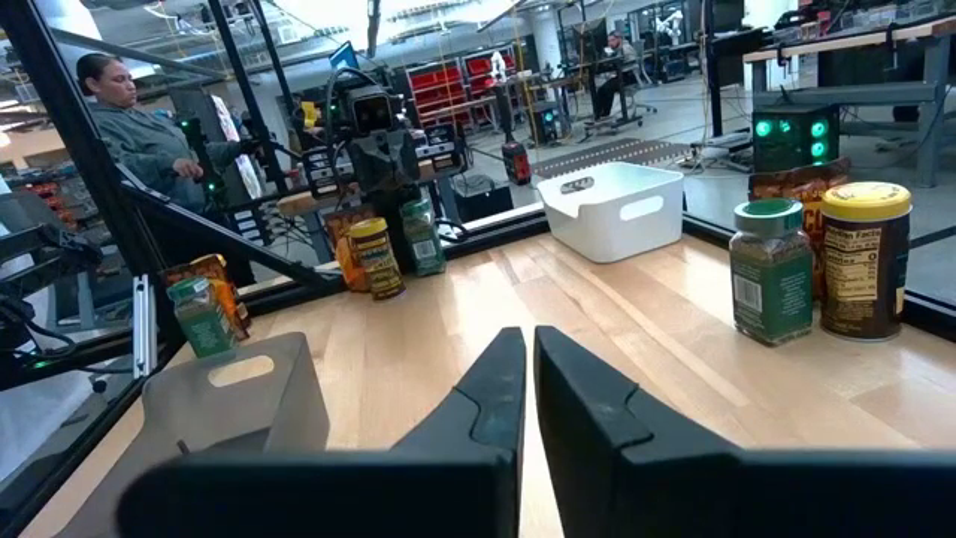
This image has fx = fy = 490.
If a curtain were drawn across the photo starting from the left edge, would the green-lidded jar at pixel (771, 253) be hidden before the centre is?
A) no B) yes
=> A
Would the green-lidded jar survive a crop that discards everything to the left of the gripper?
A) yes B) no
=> A
